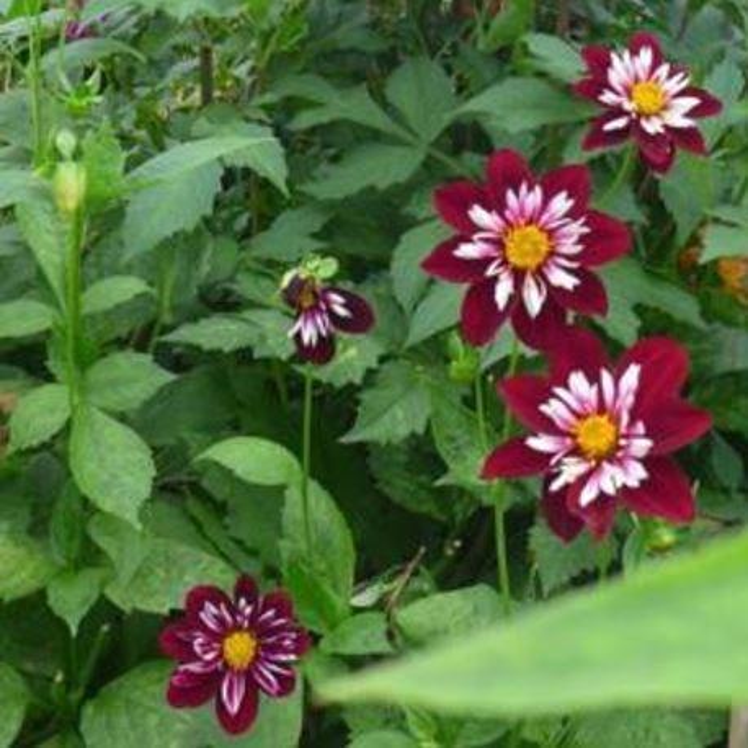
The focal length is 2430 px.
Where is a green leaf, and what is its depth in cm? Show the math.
Pixel: (526, 105)
Opposite edges: (464, 103), (592, 110)
Size in pixels = sqrt((592 - 464)^2 + (110 - 103)^2) = 128 px
Actual size: about 6.8 cm
Depth = focal length * actual size / size in pixels = 2430 * 6.8 / 128 = 129.1 cm
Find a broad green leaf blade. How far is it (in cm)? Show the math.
Pixel: (110, 463)
Opposite edges: (80, 405), (138, 523)
Size in pixels = sqrt((138 - 80)^2 + (523 - 405)^2) = 131 px
Actual size: about 6.0 cm
Depth = focal length * actual size / size in pixels = 2430 * 6.0 / 131 = 111.3 cm
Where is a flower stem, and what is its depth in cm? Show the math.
Pixel: (307, 456)
Opposite edges: (307, 365), (309, 557)
Size in pixels = sqrt((309 - 307)^2 + (557 - 365)^2) = 192 px
Actual size: about 9.0 cm
Depth = focal length * actual size / size in pixels = 2430 * 9.0 / 192 = 113.9 cm
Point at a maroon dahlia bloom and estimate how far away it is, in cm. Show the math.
Pixel: (603, 433)
Opposite edges: (485, 477), (686, 374)
Size in pixels = sqrt((686 - 485)^2 + (477 - 374)^2) = 226 px
Actual size: about 9.1 cm
Depth = focal length * actual size / size in pixels = 2430 * 9.1 / 226 = 97.8 cm
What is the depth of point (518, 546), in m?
1.27
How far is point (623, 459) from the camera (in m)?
0.97
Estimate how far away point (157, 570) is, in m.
1.15
